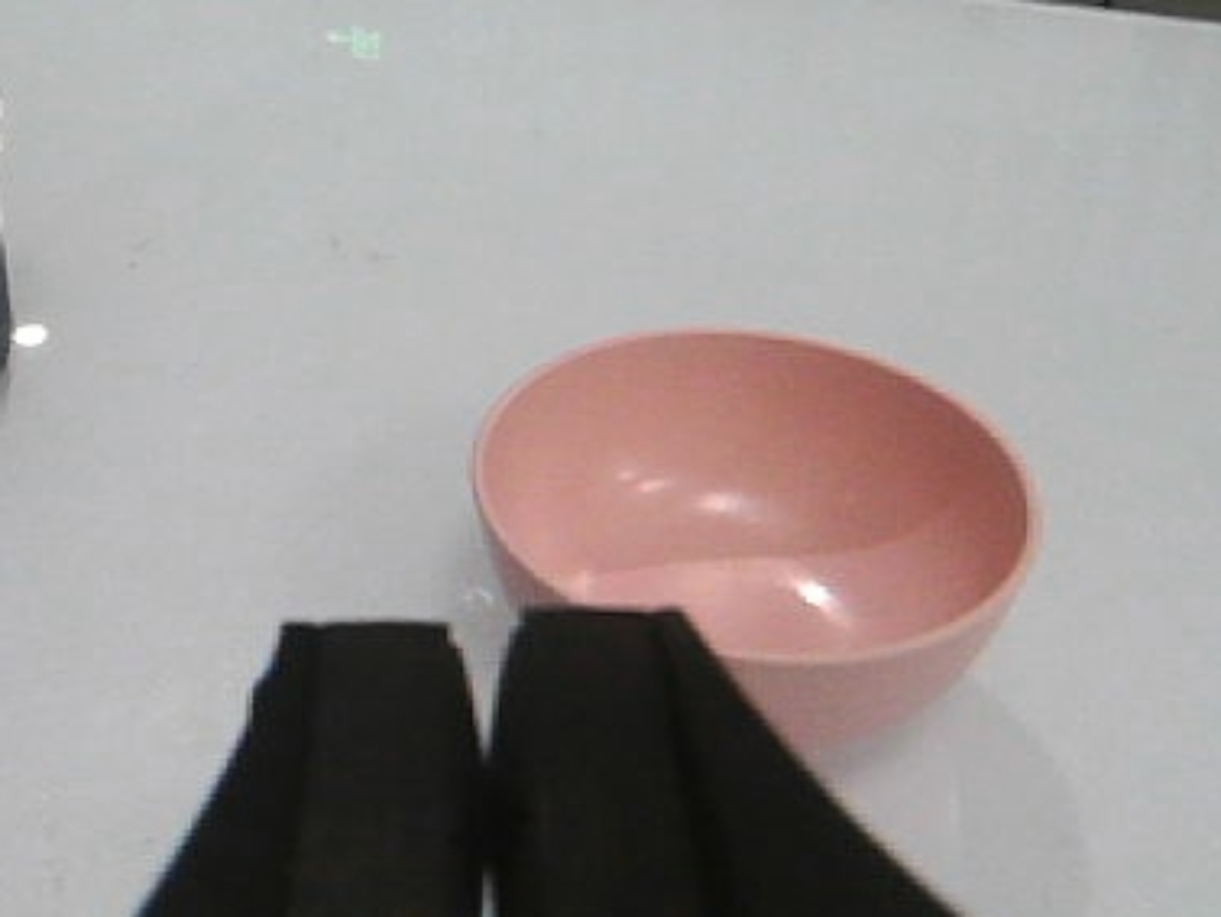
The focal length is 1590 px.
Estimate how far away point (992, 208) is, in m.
0.648
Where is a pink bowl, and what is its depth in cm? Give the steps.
Position in the image: (785, 490)
Endpoints: (519, 386), (989, 634)
Span in the image = √((989 - 519)² + (634 - 386)²) = 531 px
True span ≈ 13.4 cm
Depth = focal length × true span / span in the image = 1590 × 13.4 / 531 = 40.1 cm
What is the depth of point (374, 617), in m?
0.428
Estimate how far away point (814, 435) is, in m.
0.441
